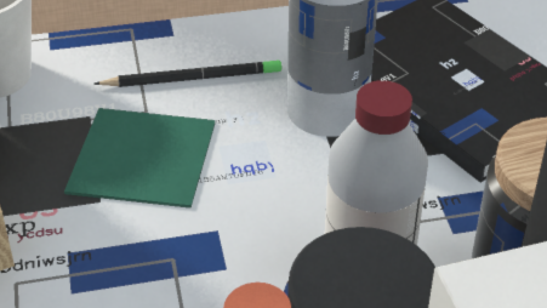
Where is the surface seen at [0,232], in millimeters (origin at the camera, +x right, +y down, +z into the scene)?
(-165, 47, 670)

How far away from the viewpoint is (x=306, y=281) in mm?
550

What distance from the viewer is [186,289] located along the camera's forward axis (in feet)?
2.235

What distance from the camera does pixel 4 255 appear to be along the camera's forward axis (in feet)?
2.244

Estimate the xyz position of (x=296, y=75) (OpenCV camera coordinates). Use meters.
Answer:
(0.016, -0.054, 0.760)

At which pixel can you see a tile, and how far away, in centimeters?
[142, 158], 76.2 centimeters

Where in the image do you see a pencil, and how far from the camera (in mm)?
[193, 74], 823 mm

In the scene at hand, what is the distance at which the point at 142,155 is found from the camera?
764 millimetres

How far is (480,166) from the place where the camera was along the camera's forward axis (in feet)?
2.431

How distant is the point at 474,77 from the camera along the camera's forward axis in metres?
0.809

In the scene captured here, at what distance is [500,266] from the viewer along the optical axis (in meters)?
0.396

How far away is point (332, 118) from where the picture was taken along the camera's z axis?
0.771 metres
